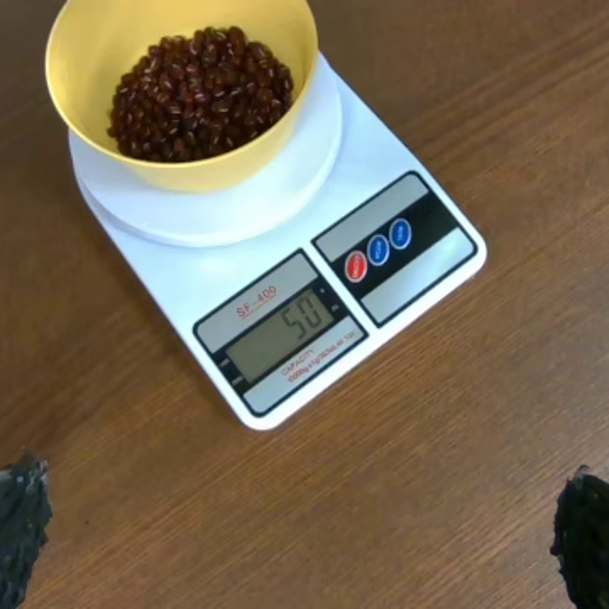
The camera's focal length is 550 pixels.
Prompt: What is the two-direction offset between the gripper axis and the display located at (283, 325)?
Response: Left 1.3 cm, down 5.6 cm.

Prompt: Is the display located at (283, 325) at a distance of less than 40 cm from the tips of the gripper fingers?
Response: Yep.

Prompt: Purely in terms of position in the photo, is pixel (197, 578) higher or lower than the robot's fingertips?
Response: Lower.

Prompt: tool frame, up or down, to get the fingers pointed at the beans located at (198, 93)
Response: Up.

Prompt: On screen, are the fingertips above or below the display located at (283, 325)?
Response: Below.

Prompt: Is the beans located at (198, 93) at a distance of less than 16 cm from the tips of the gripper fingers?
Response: Nope.

